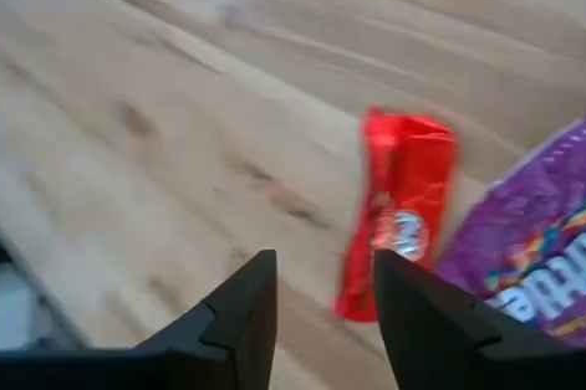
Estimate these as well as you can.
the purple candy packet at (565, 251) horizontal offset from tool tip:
right: 3 in
